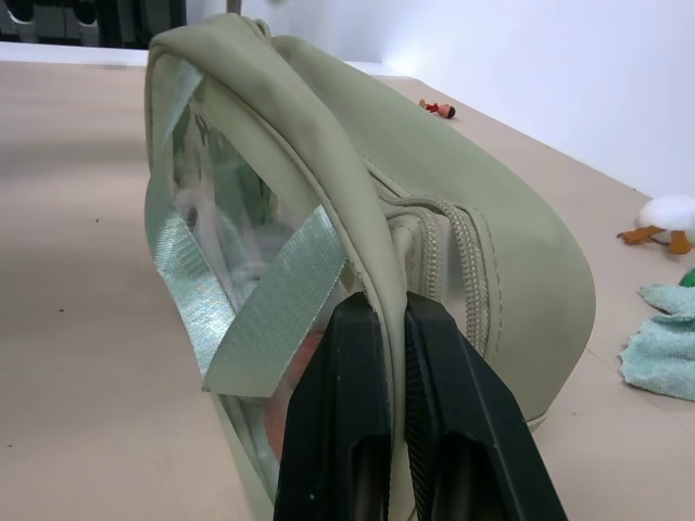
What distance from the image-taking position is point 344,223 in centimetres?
9.7

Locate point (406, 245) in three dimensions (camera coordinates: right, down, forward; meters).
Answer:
(0.016, -0.003, 0.105)

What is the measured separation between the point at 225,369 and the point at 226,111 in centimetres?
7.8

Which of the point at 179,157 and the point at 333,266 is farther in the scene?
the point at 179,157

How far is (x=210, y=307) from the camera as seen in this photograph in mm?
177

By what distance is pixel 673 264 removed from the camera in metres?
0.439

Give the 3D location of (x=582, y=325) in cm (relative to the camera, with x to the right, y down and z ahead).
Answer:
(7.1, 2.0, 12.6)

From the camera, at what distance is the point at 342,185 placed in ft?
0.331

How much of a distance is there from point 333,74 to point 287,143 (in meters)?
0.060

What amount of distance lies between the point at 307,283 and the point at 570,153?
2.392ft

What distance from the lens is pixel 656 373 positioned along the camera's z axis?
0.931ft

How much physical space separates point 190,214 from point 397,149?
0.107m

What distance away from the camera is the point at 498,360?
0.362 feet

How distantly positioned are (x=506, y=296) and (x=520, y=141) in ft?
2.267

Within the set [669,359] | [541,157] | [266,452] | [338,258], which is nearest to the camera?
[338,258]

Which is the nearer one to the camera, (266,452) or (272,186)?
(272,186)

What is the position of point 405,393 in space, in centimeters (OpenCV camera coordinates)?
(1.2, 2.4, 7.7)

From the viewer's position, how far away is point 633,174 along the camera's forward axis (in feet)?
2.063

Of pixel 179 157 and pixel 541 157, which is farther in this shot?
pixel 541 157

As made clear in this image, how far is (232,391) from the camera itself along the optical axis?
0.438 ft

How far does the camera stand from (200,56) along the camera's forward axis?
0.445 feet

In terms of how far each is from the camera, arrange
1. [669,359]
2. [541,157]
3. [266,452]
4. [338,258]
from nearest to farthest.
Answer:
[338,258]
[266,452]
[669,359]
[541,157]

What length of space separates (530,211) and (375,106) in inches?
2.66
